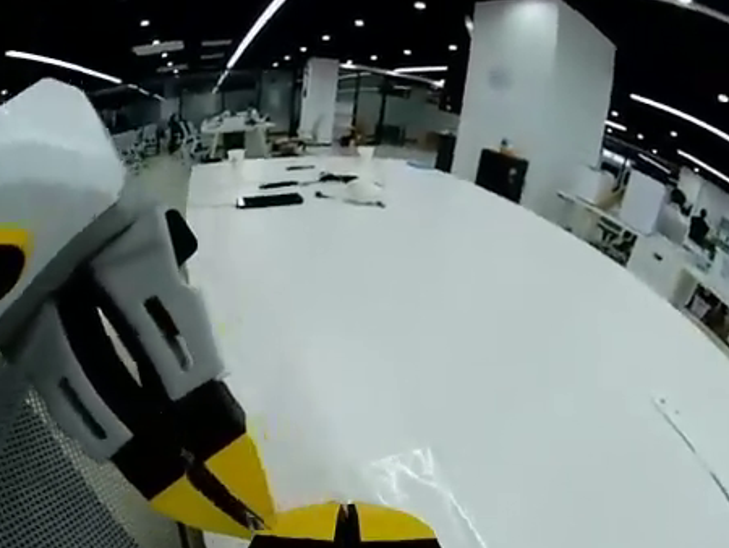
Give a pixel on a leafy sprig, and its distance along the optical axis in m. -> I don't see any leafy sprig in this image.
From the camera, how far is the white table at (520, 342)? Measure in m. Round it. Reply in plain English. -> Its depth is about 0.44 metres.
